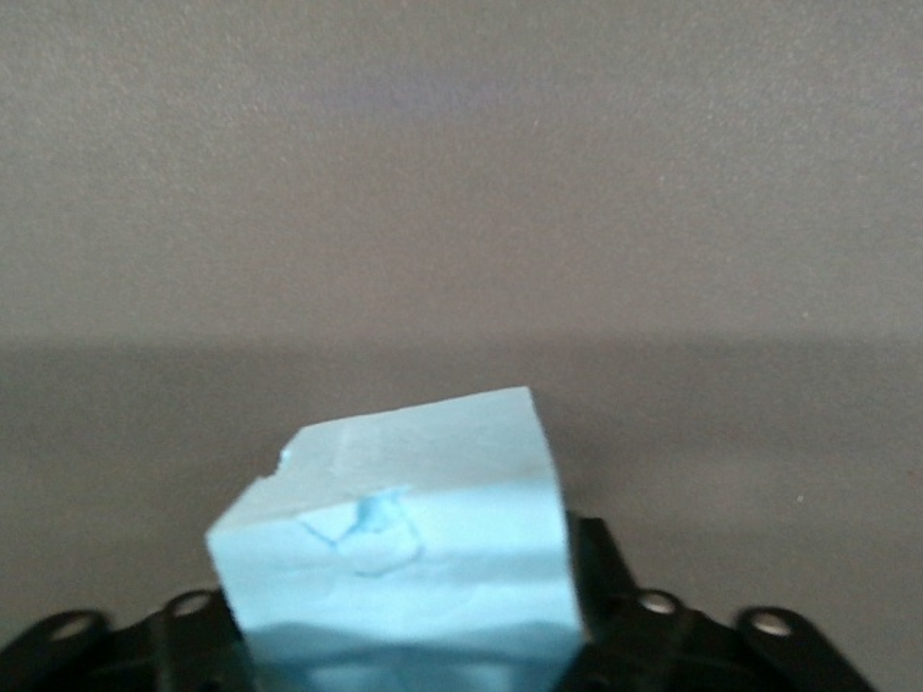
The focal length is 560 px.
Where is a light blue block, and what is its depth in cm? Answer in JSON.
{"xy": [398, 561], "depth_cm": 9.7}
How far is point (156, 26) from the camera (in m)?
0.13
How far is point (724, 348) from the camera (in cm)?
15.0
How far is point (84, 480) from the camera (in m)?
0.15
